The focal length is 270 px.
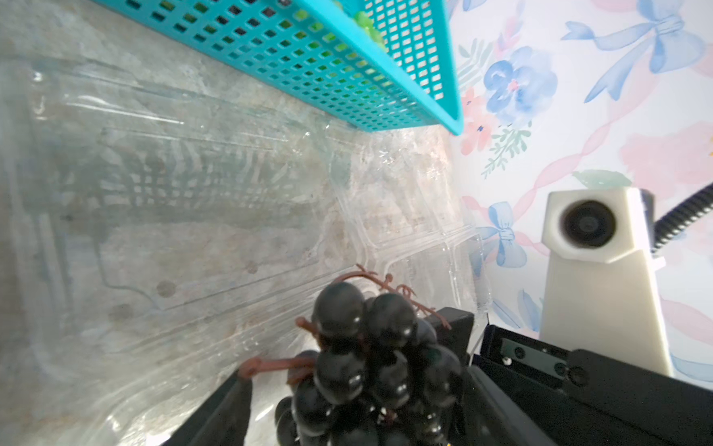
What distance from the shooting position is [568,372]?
0.111m

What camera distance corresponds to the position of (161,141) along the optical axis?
0.516ft

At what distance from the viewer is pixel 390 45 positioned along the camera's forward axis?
0.337 metres

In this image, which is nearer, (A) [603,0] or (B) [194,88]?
(B) [194,88]

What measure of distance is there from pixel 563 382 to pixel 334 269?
18.1cm

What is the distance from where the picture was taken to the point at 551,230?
0.118 meters

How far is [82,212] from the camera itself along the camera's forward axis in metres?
0.128

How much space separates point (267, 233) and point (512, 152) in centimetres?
59.0

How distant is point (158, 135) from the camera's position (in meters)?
0.157

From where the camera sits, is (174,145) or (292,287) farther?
(292,287)

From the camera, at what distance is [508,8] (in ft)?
1.929

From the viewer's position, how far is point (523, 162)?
1.923 ft

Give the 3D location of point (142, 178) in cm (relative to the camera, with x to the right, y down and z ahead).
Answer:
(-11.6, -2.3, 14.8)

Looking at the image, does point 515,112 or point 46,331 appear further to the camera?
point 515,112

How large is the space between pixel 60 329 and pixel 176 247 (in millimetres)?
54

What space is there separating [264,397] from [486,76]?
27.92 inches

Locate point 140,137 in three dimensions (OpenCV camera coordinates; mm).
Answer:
(-119, -44, 150)
